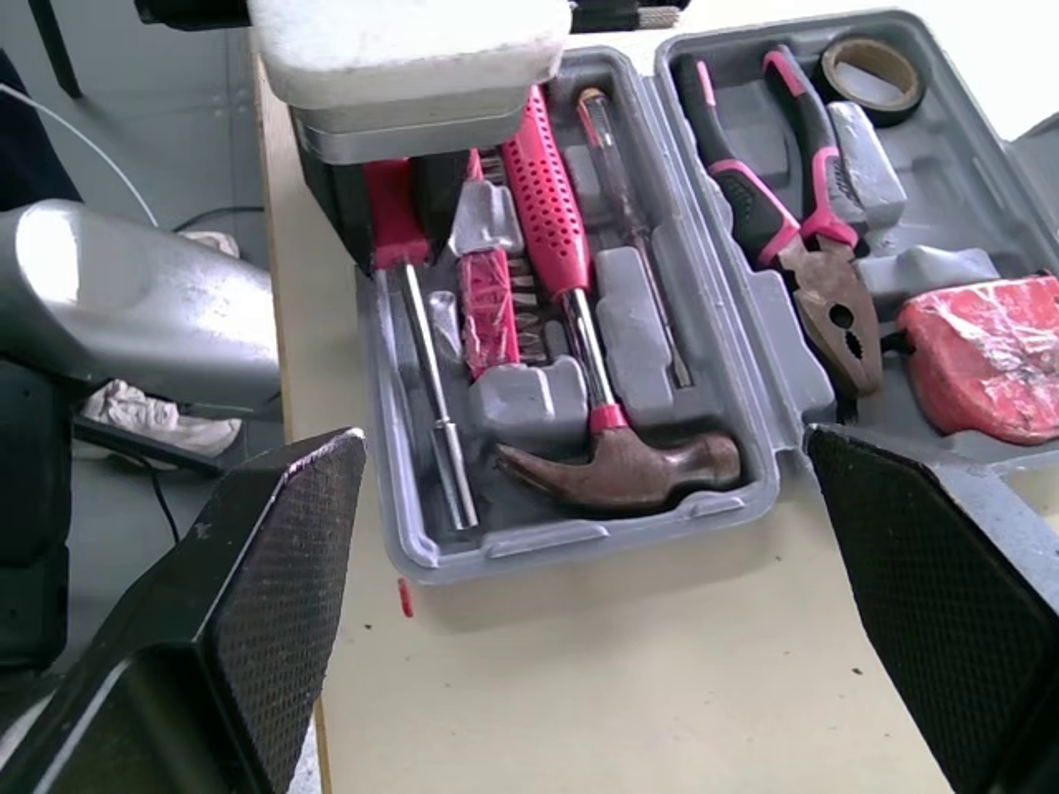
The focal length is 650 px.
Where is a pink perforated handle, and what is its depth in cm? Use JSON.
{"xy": [553, 227], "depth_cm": 23.1}
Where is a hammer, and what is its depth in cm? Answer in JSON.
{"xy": [631, 475], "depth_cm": 19.7}
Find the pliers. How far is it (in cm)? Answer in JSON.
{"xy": [811, 252], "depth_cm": 23.6}
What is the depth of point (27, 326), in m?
0.299
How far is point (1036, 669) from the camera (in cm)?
5.9
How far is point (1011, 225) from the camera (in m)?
0.235
